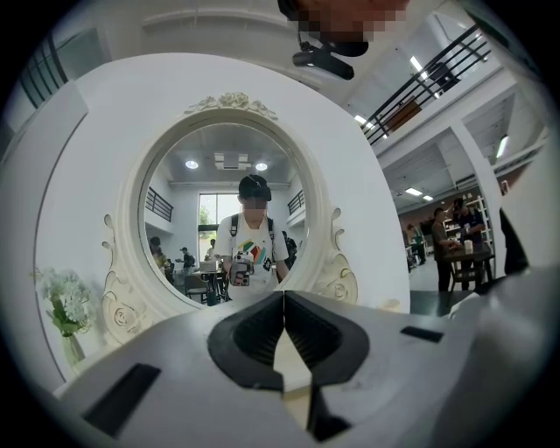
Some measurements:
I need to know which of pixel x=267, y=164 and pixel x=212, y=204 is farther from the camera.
Pixel x=267, y=164 is the farther one.

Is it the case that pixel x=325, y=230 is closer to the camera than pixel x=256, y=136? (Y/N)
Y

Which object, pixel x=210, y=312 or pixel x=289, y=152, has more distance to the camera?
Pixel x=289, y=152 lies farther out.

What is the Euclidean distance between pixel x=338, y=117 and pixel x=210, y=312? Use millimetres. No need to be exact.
They're about 1004 mm apart.

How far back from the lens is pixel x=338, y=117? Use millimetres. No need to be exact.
It's roughly 653 mm from the lens.

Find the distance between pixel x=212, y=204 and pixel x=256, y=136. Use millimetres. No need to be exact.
It comes to 279 mm.

